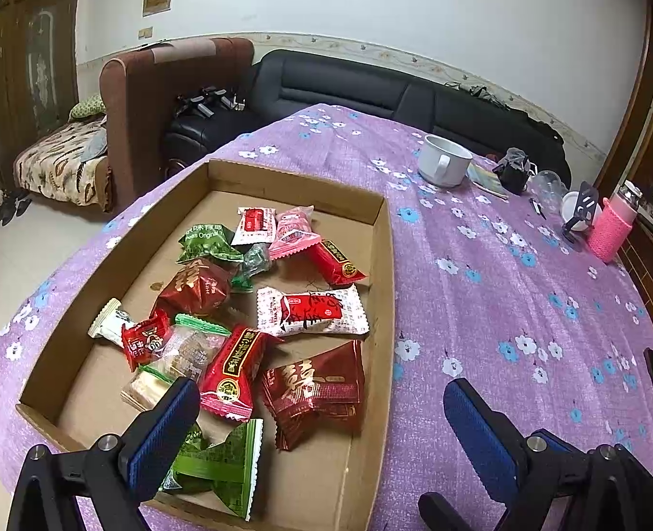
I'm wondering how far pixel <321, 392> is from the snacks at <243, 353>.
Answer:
approx. 4.9 centimetres
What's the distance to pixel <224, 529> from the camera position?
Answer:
approx. 8.1 centimetres
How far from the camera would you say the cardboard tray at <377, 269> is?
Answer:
approx. 25.2 centimetres
